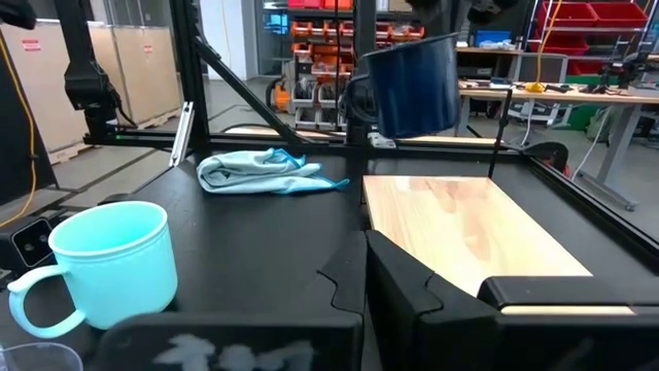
Is it the mug seen at (414, 85) or the spot at (282, 42) that's closer to the camera? -> The nearer one is the mug seen at (414, 85).
what's the gap in depth from the spot at (600, 176) to the spot at (247, 34) -> Roughly 2.00 m.
If I'm looking through this camera, how far away is the spot at (232, 76)? -> Roughly 0.71 m.
Find the distance between the spot at (547, 236) and the spot at (576, 253). -> roughly 0.10 m
Distance from the mug seen at (414, 85) to the spot at (247, 34)? -> Roughly 5.28 m.
Please tell me the depth of the spot at (547, 236) as seen from the camera. -> It's 0.37 m away.
